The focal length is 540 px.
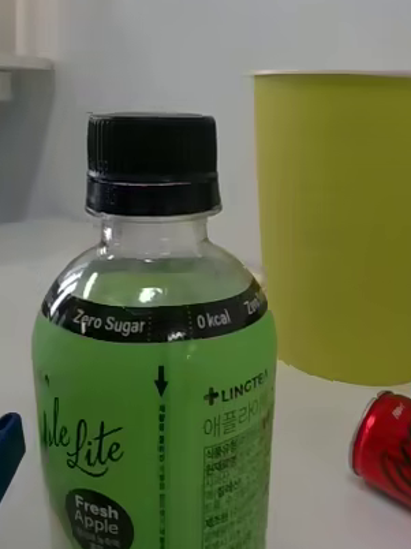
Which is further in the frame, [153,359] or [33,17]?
[33,17]

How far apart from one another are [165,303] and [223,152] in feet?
1.962

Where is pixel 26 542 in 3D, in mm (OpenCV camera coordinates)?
(-89, 134, 270)

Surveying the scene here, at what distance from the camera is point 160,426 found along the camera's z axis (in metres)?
0.117

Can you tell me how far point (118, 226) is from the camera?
0.122 m

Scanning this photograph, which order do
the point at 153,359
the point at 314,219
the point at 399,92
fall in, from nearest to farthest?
the point at 153,359 → the point at 399,92 → the point at 314,219

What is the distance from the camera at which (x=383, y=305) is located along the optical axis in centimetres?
39.0

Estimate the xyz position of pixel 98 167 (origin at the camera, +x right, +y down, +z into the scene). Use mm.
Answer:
(-24, -24, 120)

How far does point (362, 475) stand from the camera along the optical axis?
0.964ft

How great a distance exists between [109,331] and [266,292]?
0.349m

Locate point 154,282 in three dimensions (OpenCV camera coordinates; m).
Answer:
(-0.011, 0.002, 0.120)

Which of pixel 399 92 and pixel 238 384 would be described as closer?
pixel 238 384

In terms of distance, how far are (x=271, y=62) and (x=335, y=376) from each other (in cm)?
37.3

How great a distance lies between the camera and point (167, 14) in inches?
27.50

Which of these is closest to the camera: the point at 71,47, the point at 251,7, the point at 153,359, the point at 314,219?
the point at 153,359

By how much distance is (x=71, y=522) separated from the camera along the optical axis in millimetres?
134

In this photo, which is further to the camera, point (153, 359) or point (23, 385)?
point (23, 385)

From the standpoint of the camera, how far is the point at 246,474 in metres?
0.133

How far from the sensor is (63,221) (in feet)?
3.054

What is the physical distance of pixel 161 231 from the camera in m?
0.122

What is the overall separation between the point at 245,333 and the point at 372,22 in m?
0.493

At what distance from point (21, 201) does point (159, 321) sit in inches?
39.43

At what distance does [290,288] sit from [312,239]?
4.8 cm
